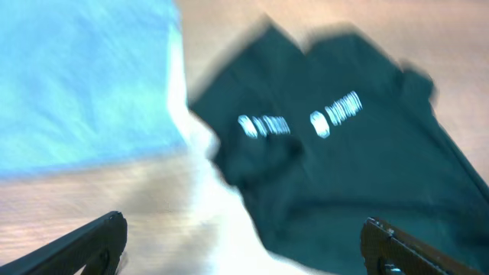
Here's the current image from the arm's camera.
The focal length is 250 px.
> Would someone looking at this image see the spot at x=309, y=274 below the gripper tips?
Yes
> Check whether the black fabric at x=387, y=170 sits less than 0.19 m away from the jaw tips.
No
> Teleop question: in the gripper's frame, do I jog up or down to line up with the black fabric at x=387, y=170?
Down
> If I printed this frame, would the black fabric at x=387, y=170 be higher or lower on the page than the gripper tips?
Higher
